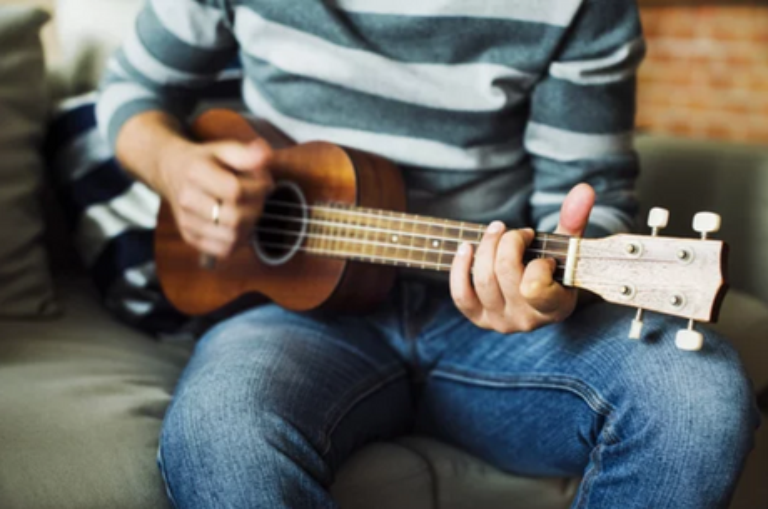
The ukulele fretboard at 384,234 — how long is it? (Unit: meters) Number only.
0.27
camera to the ukulele body at 282,264 distance pls
(Unit: meters) Number only.
1.38
how long the ukulele at 371,241 in real life
(Unit: meters) Number only.
0.52
Not the length, the width: how wide is the ukulele body at 282,264? (Unit: meters) Number only.
0.20
